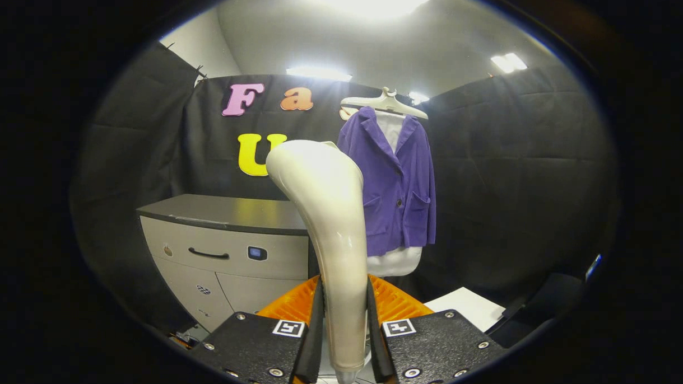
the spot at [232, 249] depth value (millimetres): 355
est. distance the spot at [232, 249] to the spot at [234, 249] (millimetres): 6
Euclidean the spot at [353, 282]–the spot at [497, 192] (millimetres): 920
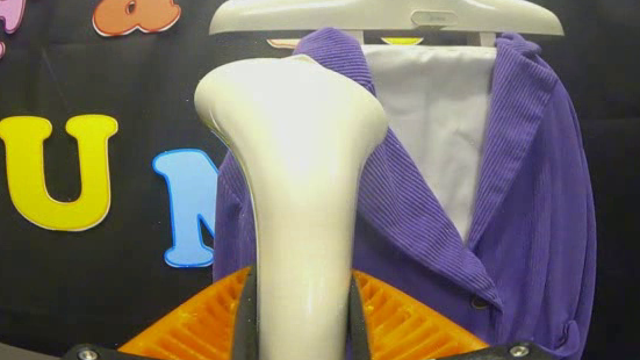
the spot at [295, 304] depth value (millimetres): 124
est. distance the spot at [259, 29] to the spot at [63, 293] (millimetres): 816
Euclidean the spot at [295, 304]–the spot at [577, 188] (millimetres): 316
